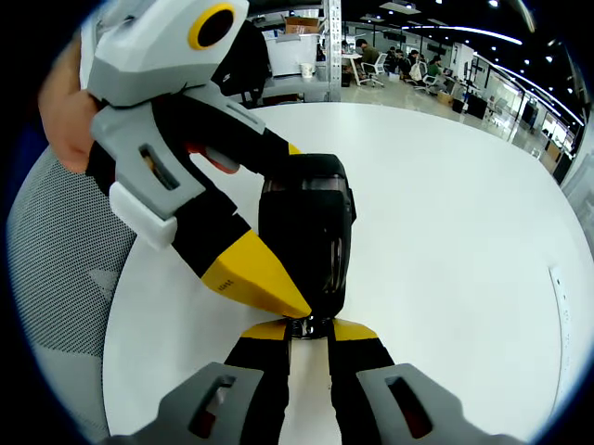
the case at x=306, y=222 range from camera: 8 cm
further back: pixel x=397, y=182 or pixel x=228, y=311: pixel x=397, y=182
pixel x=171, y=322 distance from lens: 12 cm
